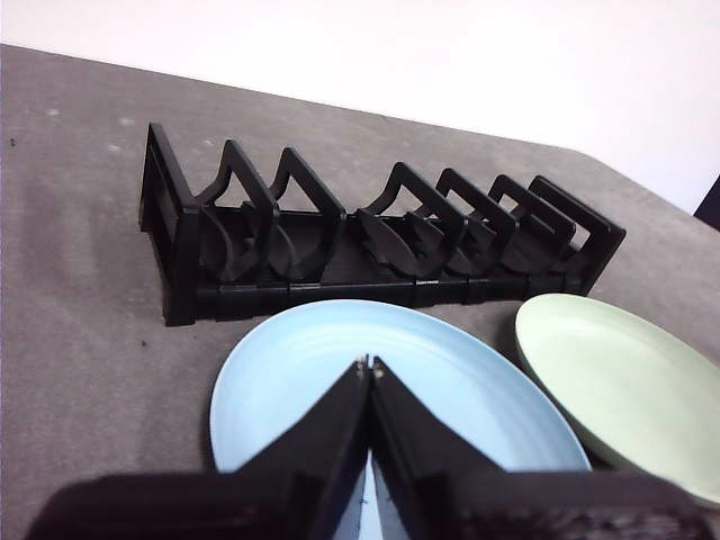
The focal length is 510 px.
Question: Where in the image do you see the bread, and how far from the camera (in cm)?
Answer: Not visible

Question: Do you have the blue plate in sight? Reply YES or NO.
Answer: YES

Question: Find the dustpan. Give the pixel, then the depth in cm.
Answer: Not in view

